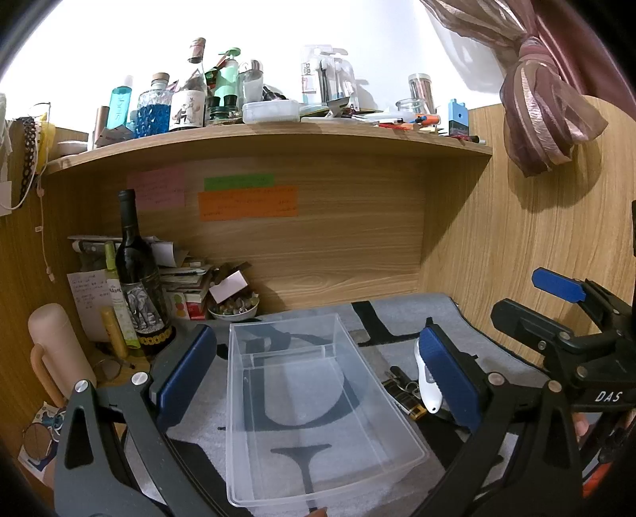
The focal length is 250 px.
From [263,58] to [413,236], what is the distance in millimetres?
553

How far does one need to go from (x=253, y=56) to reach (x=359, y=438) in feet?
2.29

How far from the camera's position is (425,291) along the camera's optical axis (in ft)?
1.89

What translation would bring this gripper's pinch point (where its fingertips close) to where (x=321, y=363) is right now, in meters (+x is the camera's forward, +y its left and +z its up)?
(0.224, -0.005, -0.130)

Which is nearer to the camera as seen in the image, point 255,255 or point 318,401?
point 318,401

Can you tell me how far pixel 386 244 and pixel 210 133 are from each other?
0.45m

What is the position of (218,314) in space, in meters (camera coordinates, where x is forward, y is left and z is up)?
(0.421, 0.186, -0.106)

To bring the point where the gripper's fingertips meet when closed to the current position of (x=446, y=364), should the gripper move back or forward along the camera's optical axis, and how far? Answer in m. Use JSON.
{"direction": "back", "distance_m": 0.053}

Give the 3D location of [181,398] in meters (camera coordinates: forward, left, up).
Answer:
(0.065, 0.048, -0.050)

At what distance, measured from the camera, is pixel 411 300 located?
505mm

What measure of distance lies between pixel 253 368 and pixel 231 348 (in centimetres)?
8.3

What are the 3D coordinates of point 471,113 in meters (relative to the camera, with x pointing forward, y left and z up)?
(0.341, -0.296, 0.279)

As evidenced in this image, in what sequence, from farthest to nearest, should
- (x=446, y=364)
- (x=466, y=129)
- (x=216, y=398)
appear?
(x=466, y=129) → (x=216, y=398) → (x=446, y=364)

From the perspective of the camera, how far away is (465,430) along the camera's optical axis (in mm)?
201

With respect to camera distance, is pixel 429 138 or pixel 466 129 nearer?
pixel 429 138

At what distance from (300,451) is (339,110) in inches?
15.56

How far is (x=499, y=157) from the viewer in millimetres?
307

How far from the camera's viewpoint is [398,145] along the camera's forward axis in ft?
1.11

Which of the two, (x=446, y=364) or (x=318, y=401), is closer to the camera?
(x=446, y=364)

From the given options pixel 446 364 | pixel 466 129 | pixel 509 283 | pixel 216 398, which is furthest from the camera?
pixel 466 129

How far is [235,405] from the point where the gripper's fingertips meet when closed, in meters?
0.17

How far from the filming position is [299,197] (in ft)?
1.61

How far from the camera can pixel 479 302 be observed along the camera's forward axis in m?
0.40

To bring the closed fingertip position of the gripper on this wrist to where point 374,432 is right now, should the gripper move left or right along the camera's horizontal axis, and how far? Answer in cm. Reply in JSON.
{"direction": "right", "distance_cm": 6.7}

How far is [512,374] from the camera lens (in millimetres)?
263

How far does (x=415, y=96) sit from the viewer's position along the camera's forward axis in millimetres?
419

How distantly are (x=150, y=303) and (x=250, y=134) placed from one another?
0.28 m
